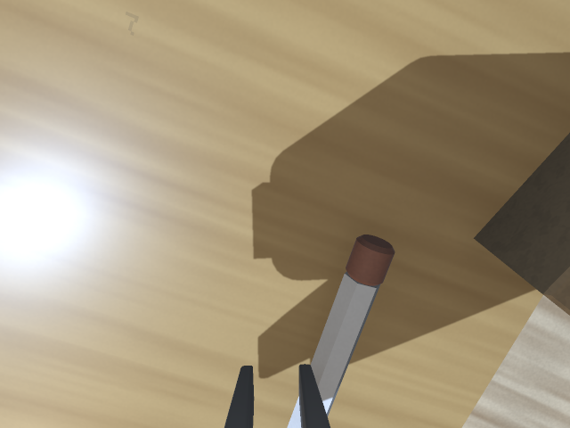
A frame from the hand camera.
Input: Judging from the image, how far is the surface at (297, 390) from the pencil at (347, 316)? Use inches.
Output: ~1.2in
Input: The surface at (470, 181) from the surface at (525, 319), distance? Use inches.
Output: ~1.6in
Input: From the viewpoint of this shot, is the pencil at (347, 316) under 3in away? Reply YES or NO.
Output: NO
Input: What is the distance between the camera and the surface at (74, 316)? Use inches.
Output: ~4.4in
Input: If I'm looking through this camera, how far away is the surface at (525, 319)? Use inches.
Output: ~4.8in
Input: Quick sanity check: the surface at (470, 181) more than 5.7in out from the camera? Reply YES or NO.
Output: NO
Input: What distance is the surface at (297, 390) from the camera at? Use inches.
Output: ~4.9in
Input: Distance of the surface at (147, 61) from the lens? Use inches.
Output: ~3.8in
